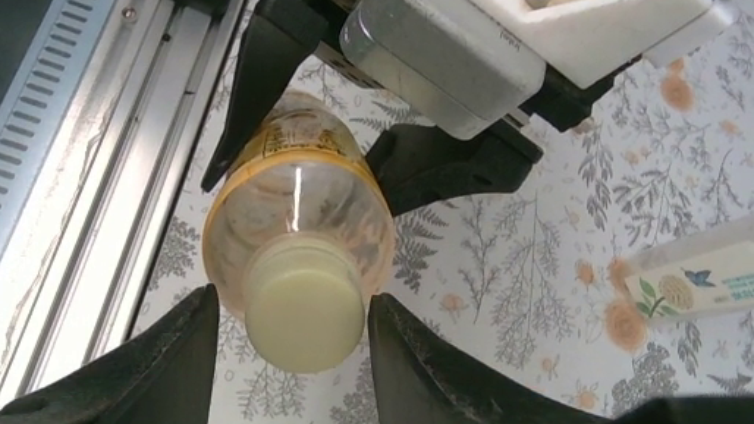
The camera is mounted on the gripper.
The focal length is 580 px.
Question: First claim: the cap at (299, 307) is nearer the camera than the aluminium rail at (112, 192). Second claim: the aluminium rail at (112, 192) is nearer the camera than the cap at (299, 307). Which is true, the second claim or the first claim?
A: the first claim B: the second claim
Answer: A

Question: Suppose the aluminium rail at (112, 192) is centered in the frame; which way should the camera turn to center the cap at (299, 307) instead, left or right?
A: right B: left
Answer: A

Question: Is the cap at (299, 307)'s pixel column index in the image higher than the aluminium rail at (112, 192)'s?
A: yes B: no
Answer: A

Question: Would a stick that only spans the distance from the camera to the aluminium rail at (112, 192) be long enough to touch the cap at (299, 307) from the camera?
A: no B: yes
Answer: B

